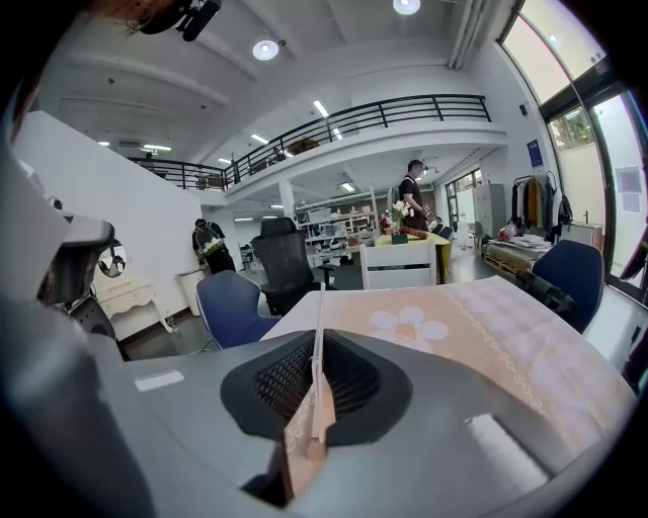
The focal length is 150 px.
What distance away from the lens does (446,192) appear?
4845mm

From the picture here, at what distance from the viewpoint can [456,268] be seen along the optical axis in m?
2.499

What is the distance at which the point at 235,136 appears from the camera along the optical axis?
4.252 meters

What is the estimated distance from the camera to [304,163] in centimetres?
321.4

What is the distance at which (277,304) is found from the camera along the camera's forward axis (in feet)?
3.617

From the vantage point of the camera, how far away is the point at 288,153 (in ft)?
12.277

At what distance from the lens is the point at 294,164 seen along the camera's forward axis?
3.245 metres

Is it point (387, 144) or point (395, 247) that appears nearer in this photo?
point (395, 247)

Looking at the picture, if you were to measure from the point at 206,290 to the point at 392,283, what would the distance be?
3.287 feet

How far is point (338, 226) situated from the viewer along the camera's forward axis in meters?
3.509

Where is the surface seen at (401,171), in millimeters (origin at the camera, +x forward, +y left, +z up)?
(4232, -2479, 2720)

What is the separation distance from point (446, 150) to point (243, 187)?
5.507 metres

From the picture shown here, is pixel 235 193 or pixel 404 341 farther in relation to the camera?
pixel 235 193

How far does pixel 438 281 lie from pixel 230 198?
18.194 feet

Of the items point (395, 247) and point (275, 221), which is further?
point (275, 221)

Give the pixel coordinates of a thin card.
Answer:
(318, 349)

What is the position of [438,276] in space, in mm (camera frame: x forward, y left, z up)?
(1184, -1037, -189)

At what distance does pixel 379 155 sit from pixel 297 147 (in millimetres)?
2195
